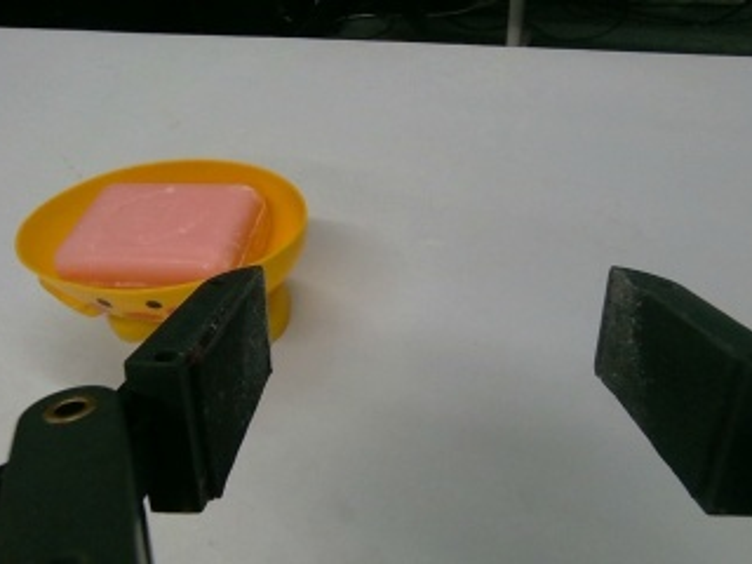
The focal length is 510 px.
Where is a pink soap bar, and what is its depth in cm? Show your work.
Location: (163, 233)
Endpoints: (69, 235), (266, 235)
Span in pixels = 266 - 69 = 197 px
Actual span: about 8.0 cm
Depth = focal length * actual span / span in pixels = 510 * 8.0 / 197 = 20.7 cm
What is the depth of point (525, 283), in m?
0.237
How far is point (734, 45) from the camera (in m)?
1.583
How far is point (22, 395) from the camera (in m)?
0.230
